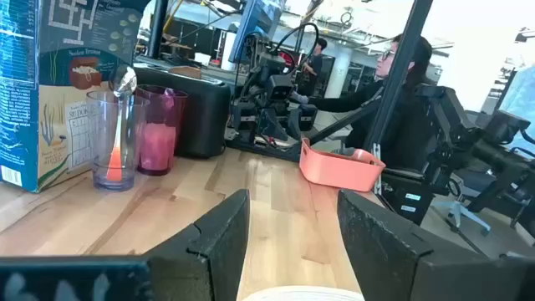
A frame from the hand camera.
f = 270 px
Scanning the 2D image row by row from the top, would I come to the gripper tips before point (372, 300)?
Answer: yes
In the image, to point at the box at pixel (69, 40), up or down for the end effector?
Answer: up
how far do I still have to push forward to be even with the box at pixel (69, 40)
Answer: 0.292m
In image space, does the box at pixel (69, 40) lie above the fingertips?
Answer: yes
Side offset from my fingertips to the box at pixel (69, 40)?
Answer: left 0.280m
